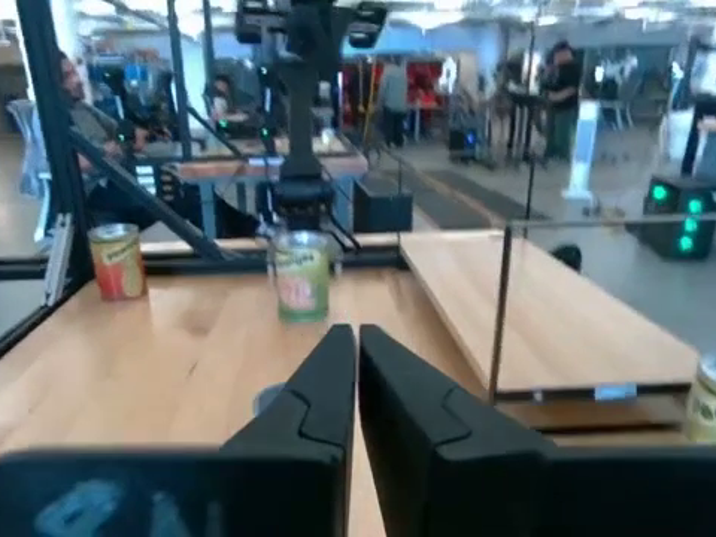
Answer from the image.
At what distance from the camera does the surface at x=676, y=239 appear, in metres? 3.43 metres
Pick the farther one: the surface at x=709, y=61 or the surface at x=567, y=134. The surface at x=567, y=134
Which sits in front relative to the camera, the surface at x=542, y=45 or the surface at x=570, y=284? The surface at x=570, y=284
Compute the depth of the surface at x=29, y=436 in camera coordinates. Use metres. 0.40 metres
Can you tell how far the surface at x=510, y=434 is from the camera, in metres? 0.06 metres
